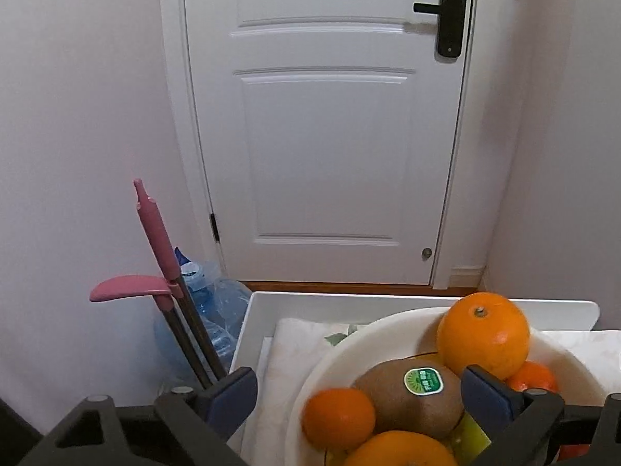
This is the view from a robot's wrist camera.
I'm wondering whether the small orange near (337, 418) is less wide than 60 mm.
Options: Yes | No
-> Yes
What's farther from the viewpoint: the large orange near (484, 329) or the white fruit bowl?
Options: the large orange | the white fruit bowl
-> the white fruit bowl
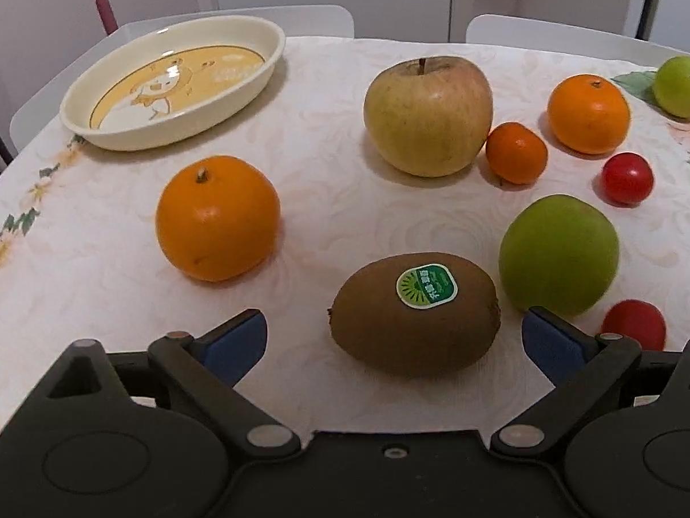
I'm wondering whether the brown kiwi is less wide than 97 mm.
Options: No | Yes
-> Yes
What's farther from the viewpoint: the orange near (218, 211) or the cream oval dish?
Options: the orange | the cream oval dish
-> the cream oval dish
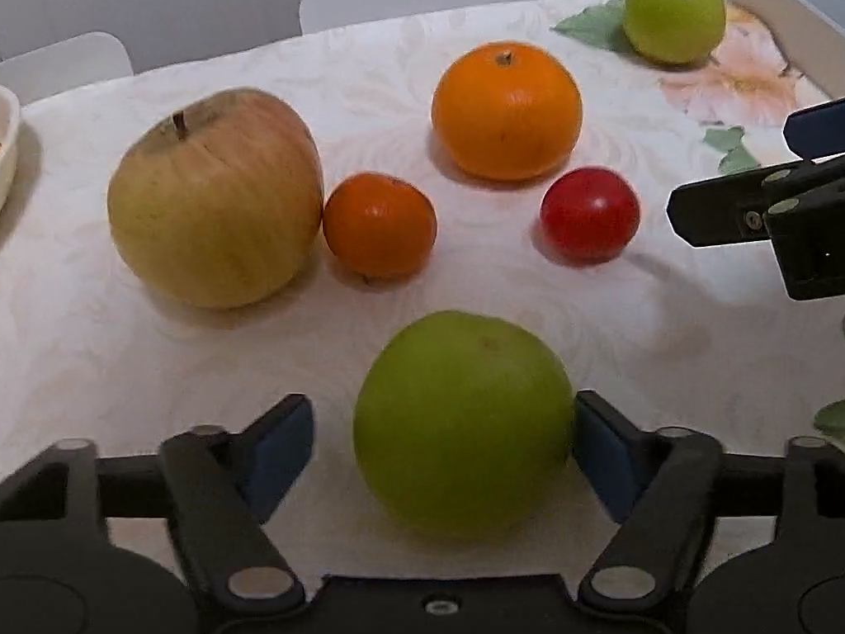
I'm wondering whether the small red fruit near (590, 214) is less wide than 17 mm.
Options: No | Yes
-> No
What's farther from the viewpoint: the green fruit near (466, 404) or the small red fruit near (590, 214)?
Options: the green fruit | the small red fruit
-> the small red fruit
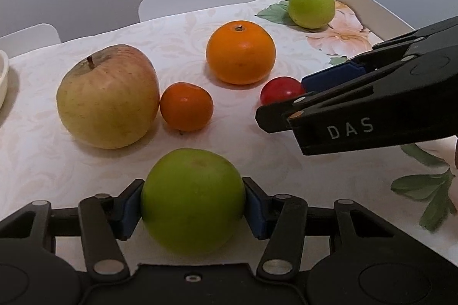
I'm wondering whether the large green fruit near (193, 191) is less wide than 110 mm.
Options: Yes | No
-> Yes
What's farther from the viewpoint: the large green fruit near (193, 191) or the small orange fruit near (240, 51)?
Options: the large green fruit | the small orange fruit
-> the small orange fruit
